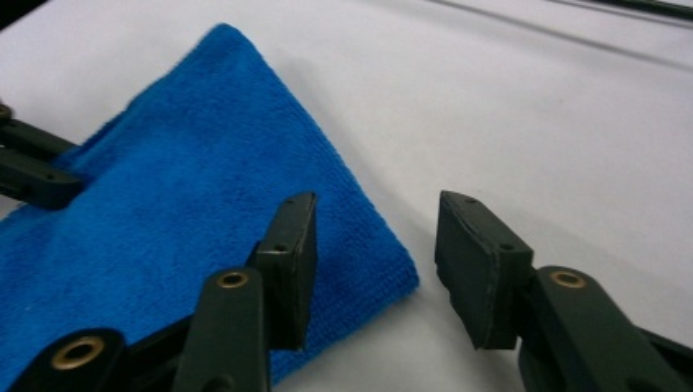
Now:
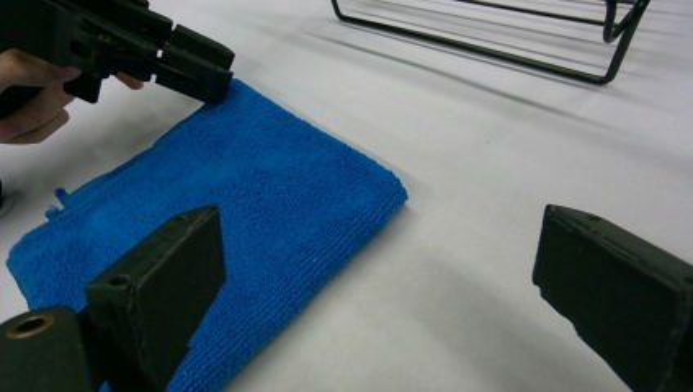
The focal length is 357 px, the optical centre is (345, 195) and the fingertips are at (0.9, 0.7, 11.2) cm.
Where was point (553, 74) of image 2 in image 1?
[646, 12]
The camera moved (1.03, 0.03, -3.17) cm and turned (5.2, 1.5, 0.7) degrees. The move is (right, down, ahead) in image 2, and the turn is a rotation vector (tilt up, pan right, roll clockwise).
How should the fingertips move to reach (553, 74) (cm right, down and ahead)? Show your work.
Same point in image 1: (646, 12)
Lens distortion: small
Without the rotation = (646, 12) rotated by (-5.2, -1.5, -0.7) degrees = (617, 51)
Disparity in x = 617 - 553 = 64 px
Pixels from centre = 617 - 345 = 272 px
Depth = (focal length * move right - pixels from centre * move ahead) / disparity = (357 * 1.03 - 272 * (-3.17)) / 64 = (367.71 - (-862.24)) / 64 = 1229.95 / 64 = 19.2 cm
Right of the camera = (x - centre x) * depth / focal length = (553 - 345) * 19.2 / 357 = 11.2 cm
Down from the camera = (y - centre y) * depth / focal length = (74 - 195) * 19.2 / 357 = -6.5 cm
From the fingertips = (right, down, depth) - fingertips = (11.2, -6.5, 19.2) - (0.9, 0.7, 11.2) = (10.3, -7.2, 8.0) cm
Would the fingertips close on that exact spot? no
